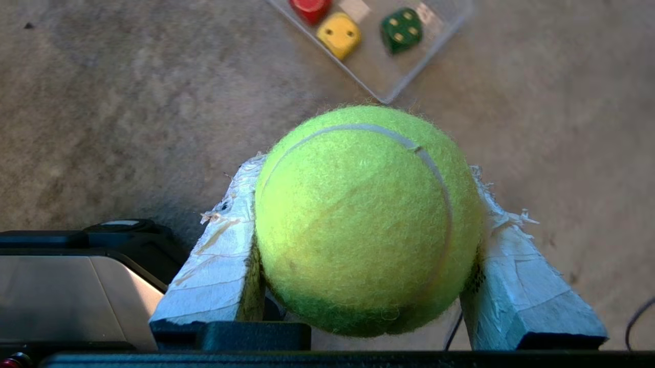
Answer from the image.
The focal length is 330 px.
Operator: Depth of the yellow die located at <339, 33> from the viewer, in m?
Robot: 0.468
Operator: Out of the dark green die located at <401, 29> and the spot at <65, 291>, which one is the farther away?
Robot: dark green die located at <401, 29>
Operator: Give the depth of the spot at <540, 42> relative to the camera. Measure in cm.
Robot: 51.5
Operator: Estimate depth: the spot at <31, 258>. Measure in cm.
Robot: 32.0
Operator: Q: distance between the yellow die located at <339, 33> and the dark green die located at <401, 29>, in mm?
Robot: 89
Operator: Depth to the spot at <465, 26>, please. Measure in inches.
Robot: 20.2
